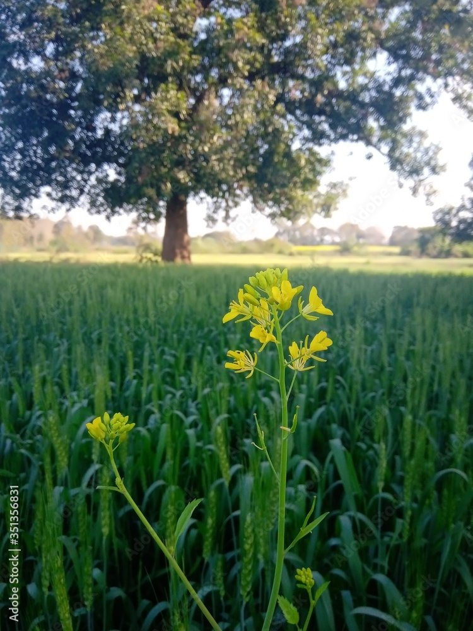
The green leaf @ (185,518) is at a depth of 375 mm.
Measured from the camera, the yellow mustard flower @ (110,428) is 409 mm away.
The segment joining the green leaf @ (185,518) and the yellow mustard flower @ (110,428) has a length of 79 mm.
